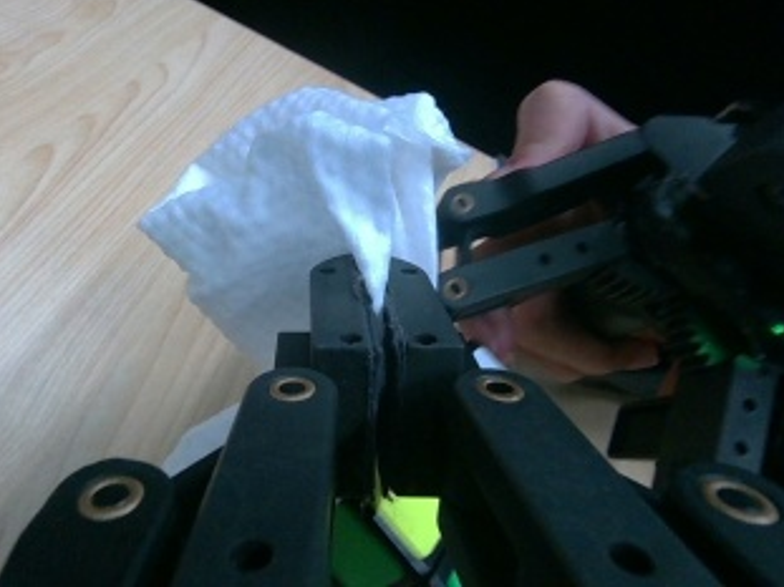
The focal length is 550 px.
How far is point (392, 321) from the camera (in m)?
0.085
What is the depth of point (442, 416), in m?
0.079
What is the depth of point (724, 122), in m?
0.140
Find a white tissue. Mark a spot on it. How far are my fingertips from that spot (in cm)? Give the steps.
Where the fingertips would meet: pixel (359, 321), depth ≈ 11.4 cm
White tissue: pixel (311, 187), depth ≈ 10.7 cm
Ahead = object depth − fingertip depth = 10.7 − 11.4 = -0.7 cm
Right of the fingertips ≈ -1.0 cm
Down from the fingertips ≈ -2.6 cm
Total distance = √(ahead² + right² + down²) = √((-0.7)² + (-1.0)² + (-2.6)²) = 2.9 cm
